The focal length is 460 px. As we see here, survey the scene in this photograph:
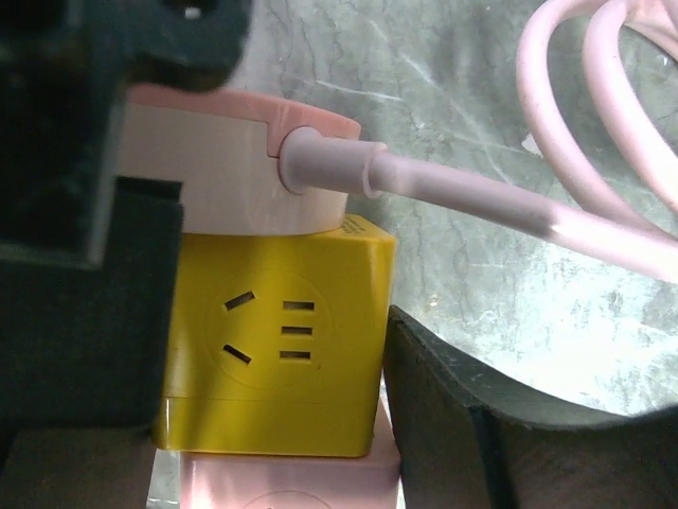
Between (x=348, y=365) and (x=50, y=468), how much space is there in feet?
0.210

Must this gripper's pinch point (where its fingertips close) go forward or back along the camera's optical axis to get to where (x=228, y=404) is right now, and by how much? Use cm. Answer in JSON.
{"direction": "back", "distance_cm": 4.3}

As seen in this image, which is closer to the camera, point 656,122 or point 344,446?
point 344,446

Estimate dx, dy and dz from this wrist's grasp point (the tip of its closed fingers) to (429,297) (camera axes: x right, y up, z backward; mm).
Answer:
(53, 1, -35)

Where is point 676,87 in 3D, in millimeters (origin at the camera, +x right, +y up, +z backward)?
(107, 53, -154)

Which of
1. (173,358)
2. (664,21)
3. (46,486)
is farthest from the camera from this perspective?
(664,21)

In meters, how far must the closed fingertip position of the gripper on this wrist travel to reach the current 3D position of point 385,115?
0.079

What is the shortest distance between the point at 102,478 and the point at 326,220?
0.069 meters

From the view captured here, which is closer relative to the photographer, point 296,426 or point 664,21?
point 296,426

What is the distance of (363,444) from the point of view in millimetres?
112

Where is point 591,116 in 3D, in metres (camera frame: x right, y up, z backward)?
(0.084, 0.046, -0.159)

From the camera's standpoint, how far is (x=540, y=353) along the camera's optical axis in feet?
0.602

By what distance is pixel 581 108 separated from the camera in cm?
15.9

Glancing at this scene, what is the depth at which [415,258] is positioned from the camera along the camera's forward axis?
18.0 cm

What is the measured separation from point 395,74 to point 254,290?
102 millimetres

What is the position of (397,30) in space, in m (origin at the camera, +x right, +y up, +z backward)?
(0.020, 0.077, -0.160)

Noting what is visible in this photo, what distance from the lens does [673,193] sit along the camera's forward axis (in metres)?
0.128

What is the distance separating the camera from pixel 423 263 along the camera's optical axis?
18.0 cm

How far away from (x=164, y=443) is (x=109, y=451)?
20 millimetres

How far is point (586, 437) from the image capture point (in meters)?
0.046

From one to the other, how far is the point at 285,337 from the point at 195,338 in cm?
2.1

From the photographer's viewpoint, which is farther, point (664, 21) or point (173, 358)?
point (664, 21)

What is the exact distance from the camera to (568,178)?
13.1 centimetres

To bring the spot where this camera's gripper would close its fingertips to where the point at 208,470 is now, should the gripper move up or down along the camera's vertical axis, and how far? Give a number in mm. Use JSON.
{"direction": "down", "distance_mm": 33}

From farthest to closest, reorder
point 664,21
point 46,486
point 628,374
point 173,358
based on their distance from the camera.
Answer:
point 628,374 → point 664,21 → point 173,358 → point 46,486

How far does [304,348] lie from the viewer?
4.21 inches
